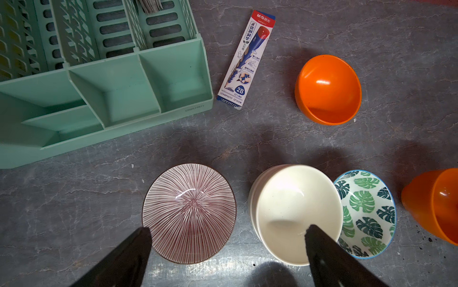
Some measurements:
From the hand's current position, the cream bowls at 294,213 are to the right.
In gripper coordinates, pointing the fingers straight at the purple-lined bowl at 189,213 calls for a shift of 56 millimetres to the left and 108 millimetres down.
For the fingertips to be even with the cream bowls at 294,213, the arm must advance 112 millimetres.
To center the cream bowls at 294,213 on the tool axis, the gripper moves 104 millimetres to the right and 115 millimetres down.
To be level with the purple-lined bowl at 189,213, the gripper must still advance 106 millimetres.
